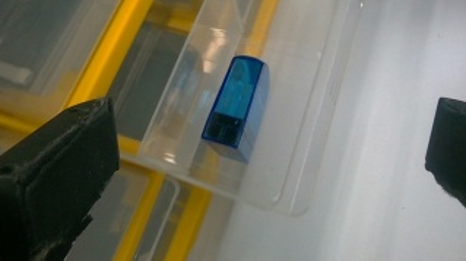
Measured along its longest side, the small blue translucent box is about 5.8cm.
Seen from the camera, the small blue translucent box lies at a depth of 17.3cm.
